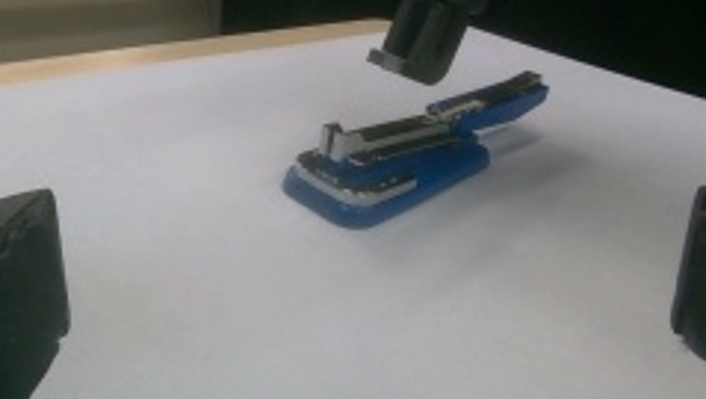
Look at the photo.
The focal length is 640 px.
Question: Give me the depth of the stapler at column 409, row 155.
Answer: Its depth is about 34.9 centimeters.

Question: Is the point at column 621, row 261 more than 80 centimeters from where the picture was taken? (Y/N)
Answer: N

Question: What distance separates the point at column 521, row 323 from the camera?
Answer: About 27.2 centimeters.

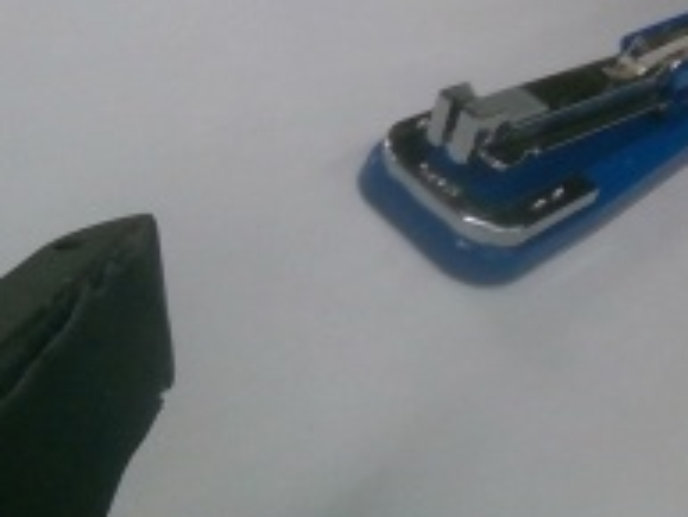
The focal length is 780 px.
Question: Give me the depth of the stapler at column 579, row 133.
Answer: Its depth is about 22.3 centimeters.

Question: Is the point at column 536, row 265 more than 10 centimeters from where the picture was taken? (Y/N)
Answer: Y

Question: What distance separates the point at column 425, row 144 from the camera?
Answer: About 21.8 centimeters.

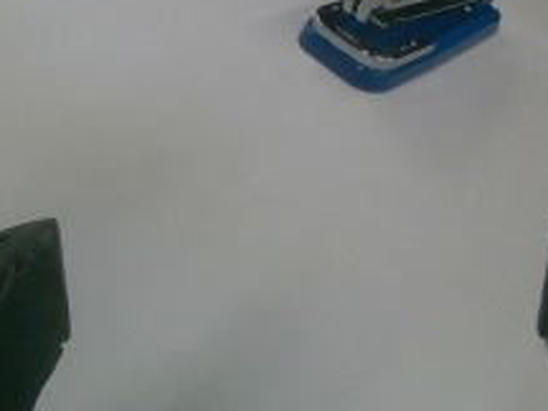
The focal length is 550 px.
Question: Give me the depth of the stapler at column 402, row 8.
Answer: Its depth is about 28.0 centimeters.

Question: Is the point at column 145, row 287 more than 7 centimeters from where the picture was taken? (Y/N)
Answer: Y

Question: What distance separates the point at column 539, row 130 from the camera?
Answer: About 28.3 centimeters.

